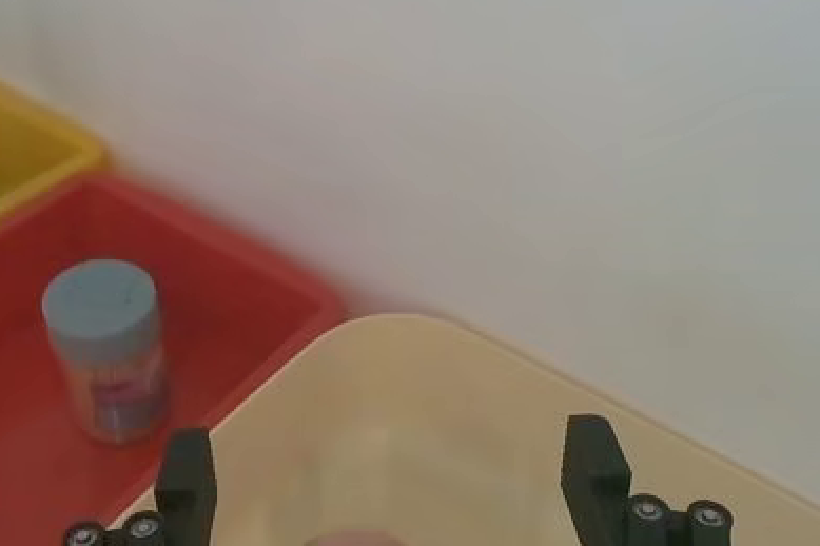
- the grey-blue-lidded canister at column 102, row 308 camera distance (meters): 0.36
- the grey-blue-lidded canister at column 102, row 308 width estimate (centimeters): 4
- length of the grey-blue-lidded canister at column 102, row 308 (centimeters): 9
